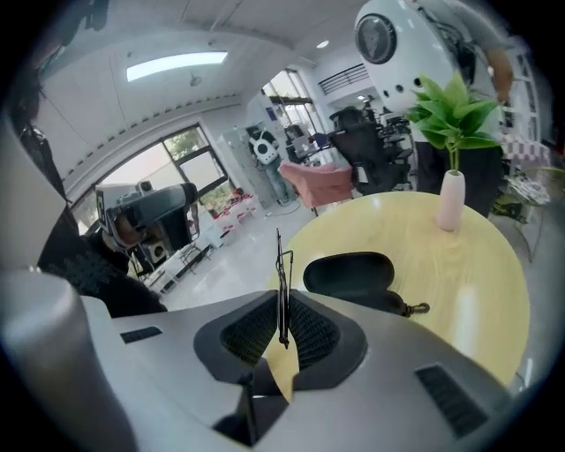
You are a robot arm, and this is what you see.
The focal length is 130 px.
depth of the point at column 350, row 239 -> The point at column 350, row 239 sits about 323mm away.
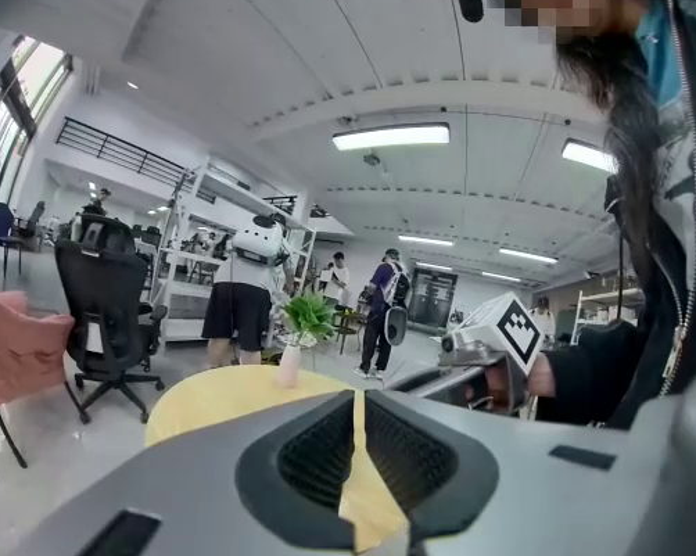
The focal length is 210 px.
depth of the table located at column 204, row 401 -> The table located at column 204, row 401 sits about 381mm away.
